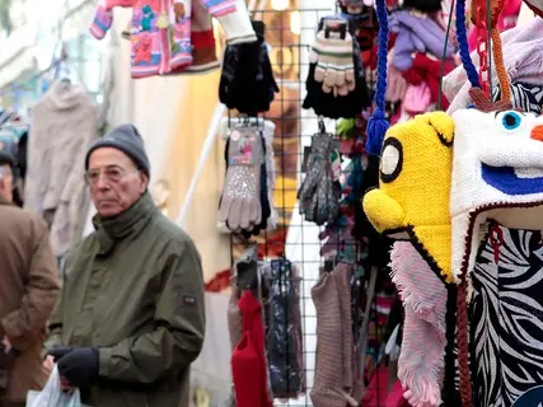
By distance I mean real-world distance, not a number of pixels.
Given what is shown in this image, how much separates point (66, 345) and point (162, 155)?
13.5 ft

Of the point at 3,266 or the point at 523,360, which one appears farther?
the point at 3,266

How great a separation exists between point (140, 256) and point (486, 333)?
2403 millimetres

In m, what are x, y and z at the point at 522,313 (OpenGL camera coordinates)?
(0.56, -0.25, -3.34)

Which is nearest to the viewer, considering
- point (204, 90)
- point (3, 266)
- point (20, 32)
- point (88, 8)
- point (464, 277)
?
point (464, 277)

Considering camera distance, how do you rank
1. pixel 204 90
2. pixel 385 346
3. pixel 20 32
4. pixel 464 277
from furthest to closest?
pixel 20 32 > pixel 204 90 > pixel 385 346 > pixel 464 277

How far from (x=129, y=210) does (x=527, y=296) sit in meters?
2.59

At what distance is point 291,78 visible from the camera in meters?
7.88

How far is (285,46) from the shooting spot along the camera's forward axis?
695cm

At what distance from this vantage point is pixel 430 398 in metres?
3.31

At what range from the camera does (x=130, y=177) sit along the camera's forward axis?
18.8ft

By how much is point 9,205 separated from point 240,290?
7.13 ft

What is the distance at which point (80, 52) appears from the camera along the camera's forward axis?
11.3m

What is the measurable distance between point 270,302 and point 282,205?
46.0 inches

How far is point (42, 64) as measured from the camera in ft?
42.2

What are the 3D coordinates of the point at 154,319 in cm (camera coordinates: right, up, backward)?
(-44, -44, -554)

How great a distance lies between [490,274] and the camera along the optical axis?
132 inches

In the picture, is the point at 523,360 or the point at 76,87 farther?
the point at 76,87

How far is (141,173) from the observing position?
583cm

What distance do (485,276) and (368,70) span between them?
7.22ft

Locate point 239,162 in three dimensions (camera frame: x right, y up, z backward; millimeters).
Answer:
(-128, 167, -5969)

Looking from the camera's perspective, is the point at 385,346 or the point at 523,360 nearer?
the point at 523,360

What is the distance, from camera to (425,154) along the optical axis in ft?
9.65
